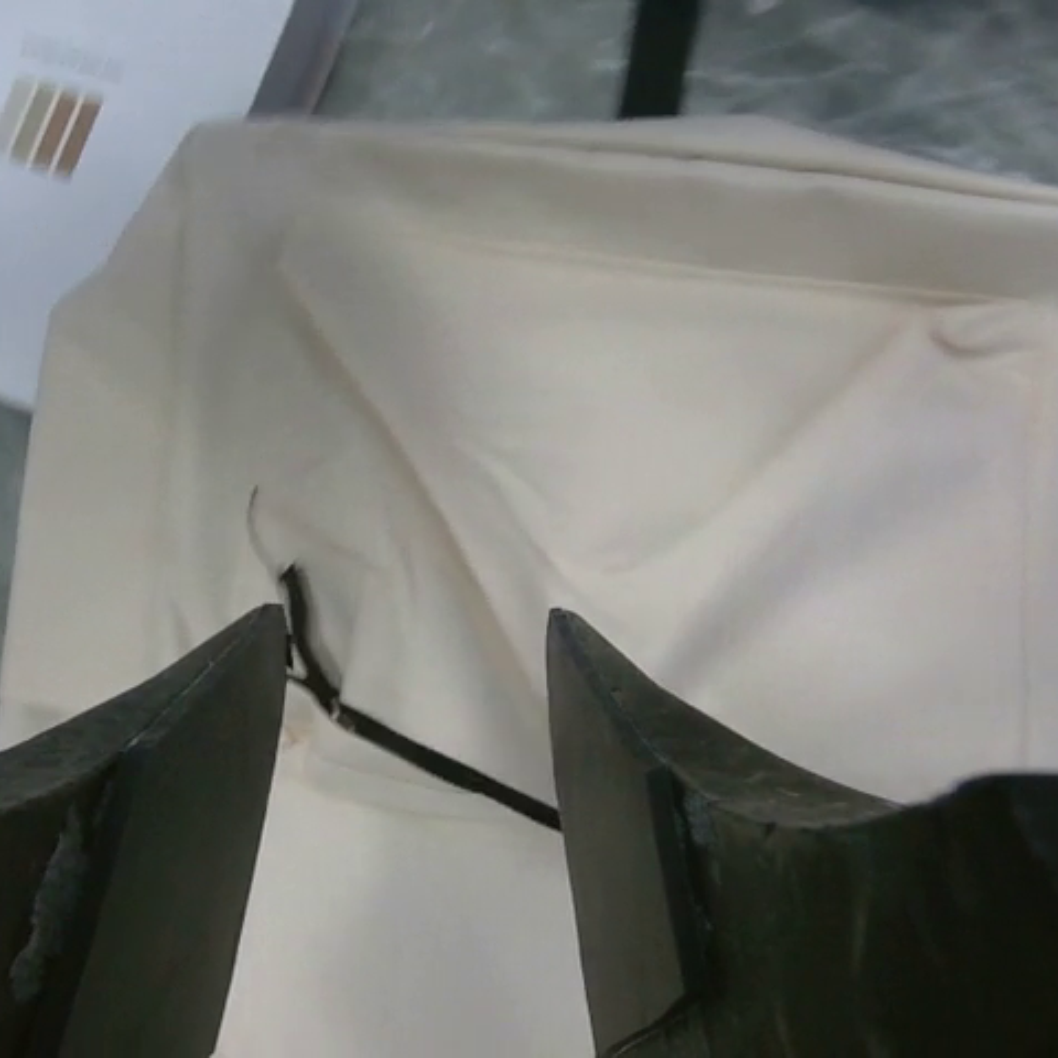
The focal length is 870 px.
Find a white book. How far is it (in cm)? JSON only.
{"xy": [20, 122], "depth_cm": 32.3}
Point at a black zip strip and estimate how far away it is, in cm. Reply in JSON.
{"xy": [353, 721], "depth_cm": 23.3}
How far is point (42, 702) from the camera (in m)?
0.28
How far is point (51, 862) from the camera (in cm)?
6.2
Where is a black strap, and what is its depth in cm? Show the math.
Position in the image: (662, 34)
Edges: (630, 54), (687, 64)
Span in pixels = sqrt((687 - 630)^2 + (64 - 54)^2) = 58 px
Actual span: about 2.2 cm
Distance from the camera = focal length * actual span / span in pixels = 870 * 2.2 / 58 = 33.0 cm
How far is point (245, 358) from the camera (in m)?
0.27
